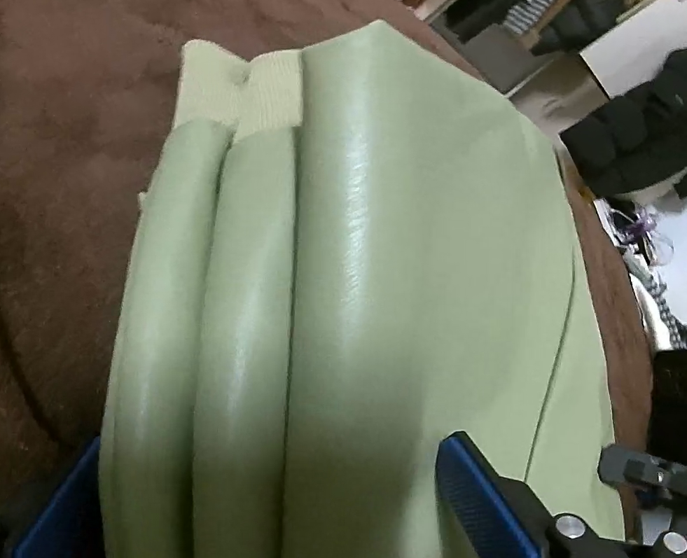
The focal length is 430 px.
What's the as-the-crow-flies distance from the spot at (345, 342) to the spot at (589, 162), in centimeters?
They're about 171.0 cm apart.
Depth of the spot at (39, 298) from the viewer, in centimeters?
Approximately 9.2 cm.
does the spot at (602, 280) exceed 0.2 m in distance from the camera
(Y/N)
Y
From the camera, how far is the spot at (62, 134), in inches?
4.2 in or so.
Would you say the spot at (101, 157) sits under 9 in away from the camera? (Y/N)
Y
